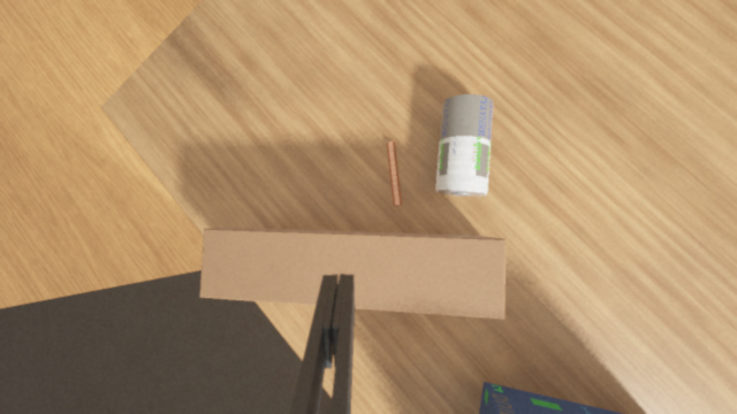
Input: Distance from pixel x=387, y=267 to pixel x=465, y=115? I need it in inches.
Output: 4.2
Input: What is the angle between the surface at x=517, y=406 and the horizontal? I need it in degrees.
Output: 90
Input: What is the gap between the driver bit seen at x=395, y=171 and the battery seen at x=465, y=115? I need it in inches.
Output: 1.0
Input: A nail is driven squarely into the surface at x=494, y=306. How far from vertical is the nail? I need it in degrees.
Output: 0
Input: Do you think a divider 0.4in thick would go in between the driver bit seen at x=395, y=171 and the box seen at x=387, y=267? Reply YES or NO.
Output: YES
